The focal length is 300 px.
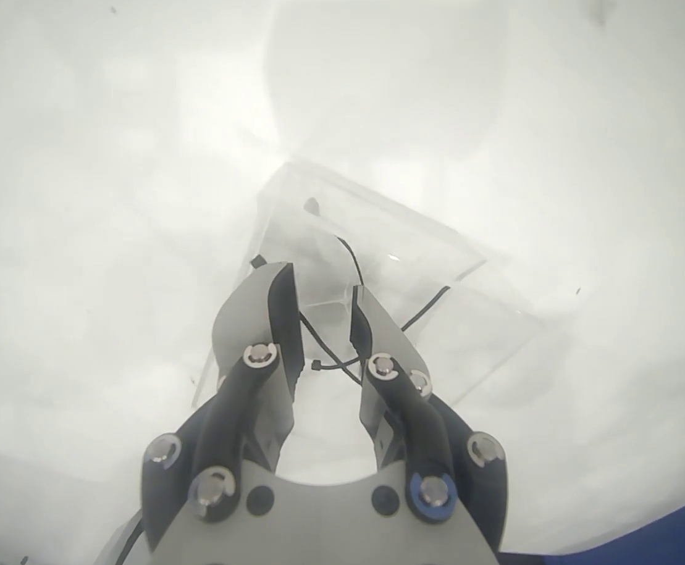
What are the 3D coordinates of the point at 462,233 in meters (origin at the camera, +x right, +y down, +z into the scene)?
(0.048, -0.020, 0.122)

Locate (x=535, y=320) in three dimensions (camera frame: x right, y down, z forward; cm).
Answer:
(9.5, 1.9, 14.6)

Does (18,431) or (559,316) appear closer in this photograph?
(559,316)

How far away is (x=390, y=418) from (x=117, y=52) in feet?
0.46

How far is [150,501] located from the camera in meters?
0.06

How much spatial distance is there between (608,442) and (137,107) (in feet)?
1.12

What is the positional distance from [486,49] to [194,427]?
0.455 feet

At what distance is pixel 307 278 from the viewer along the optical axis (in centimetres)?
13.2

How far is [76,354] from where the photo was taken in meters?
0.16

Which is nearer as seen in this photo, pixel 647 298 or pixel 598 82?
pixel 598 82

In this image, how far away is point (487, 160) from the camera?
10.7 centimetres

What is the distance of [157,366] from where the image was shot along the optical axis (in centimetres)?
16.1

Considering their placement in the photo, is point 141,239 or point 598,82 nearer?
point 598,82

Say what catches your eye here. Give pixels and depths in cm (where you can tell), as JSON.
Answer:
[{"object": "bench", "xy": [99, 155], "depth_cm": 10.3}, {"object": "clear box", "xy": [438, 241]}]

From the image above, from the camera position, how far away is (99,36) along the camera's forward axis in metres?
0.09

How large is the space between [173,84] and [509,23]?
106 millimetres

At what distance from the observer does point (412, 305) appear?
140 mm

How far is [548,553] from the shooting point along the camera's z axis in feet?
1.20
